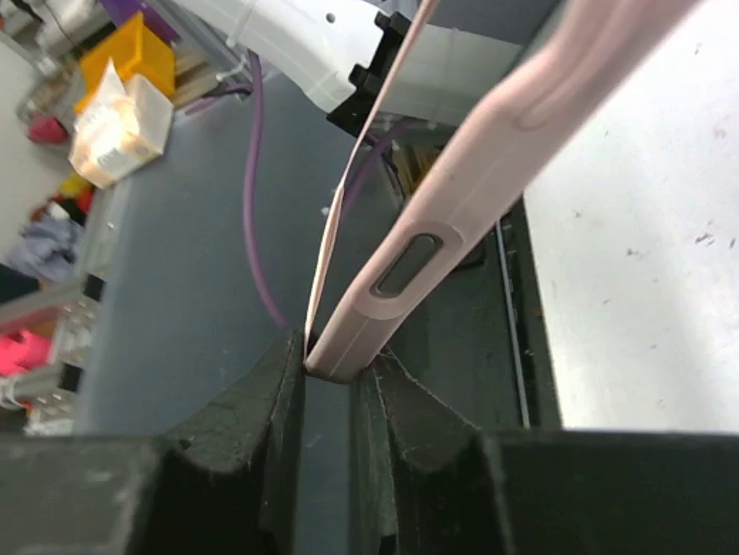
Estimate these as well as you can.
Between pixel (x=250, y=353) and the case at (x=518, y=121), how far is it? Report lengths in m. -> 0.483 m
